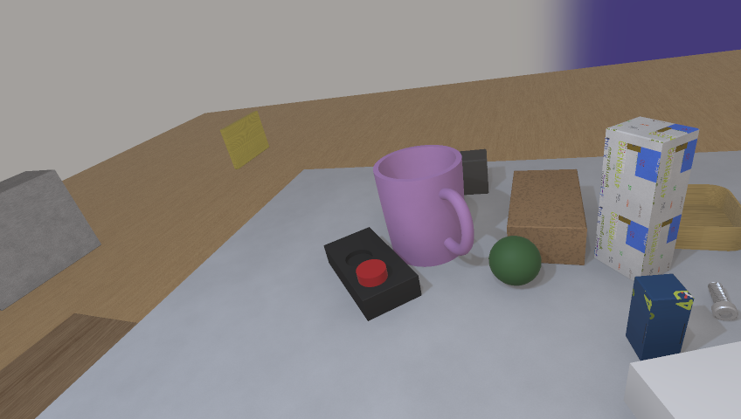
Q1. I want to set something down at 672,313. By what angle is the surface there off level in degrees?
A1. ~90°

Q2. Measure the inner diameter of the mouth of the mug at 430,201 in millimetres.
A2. ~69 millimeters

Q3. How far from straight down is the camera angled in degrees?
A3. ~62°

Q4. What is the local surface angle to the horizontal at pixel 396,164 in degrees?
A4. ~89°

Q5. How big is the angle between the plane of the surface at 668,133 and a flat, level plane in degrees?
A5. ~1°

